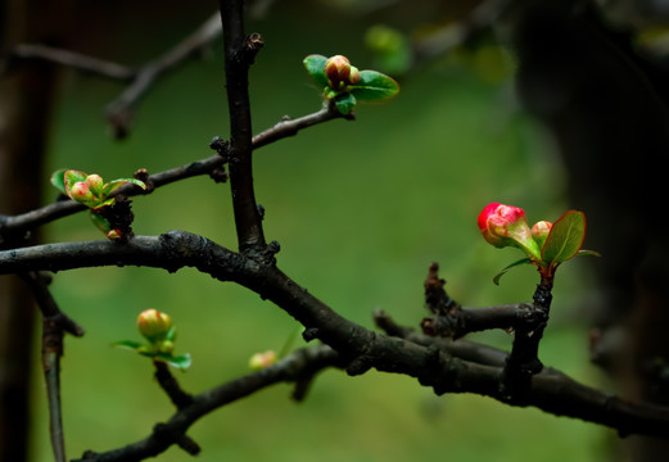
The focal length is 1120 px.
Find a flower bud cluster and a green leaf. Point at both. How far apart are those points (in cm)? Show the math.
Flower bud cluster: pixel (512, 229), depth ≈ 38.9 cm
Green leaf: pixel (565, 238), depth ≈ 37.7 cm
Gap across the image ≈ 1.6 cm
Depth gap = 38.9 − 37.7 = 1.2 cm
Total distance = √(gap across the image² + depth gap²) = √(1.6² + 1.2²) = 2.0 cm
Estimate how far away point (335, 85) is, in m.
0.397
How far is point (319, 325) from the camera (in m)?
0.390
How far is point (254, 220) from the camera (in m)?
0.382
